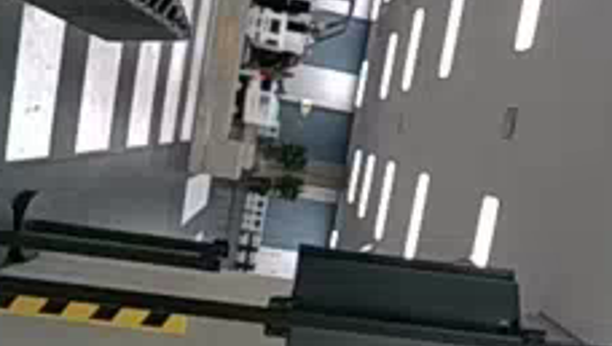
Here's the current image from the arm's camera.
**Please determine how far apart pixel [428, 175] and pixel [12, 159] are. Measure in m. Return JSON.**
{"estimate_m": 4.59}

**Please determine how far apart pixel [25, 146] and pixel [570, 151] are. Measure in m. Return JSON.**
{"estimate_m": 2.72}

**Please determine how far apart pixel [36, 293] and pixel [140, 97] are. Measure in m. Return JSON.**
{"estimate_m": 2.72}

**Estimate depth: pixel [36, 293]. Measure in m. Return JSON.**
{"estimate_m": 1.59}

**Under 3.5 m from the camera, pixel [428, 175]? Return JSON.**
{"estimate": false}

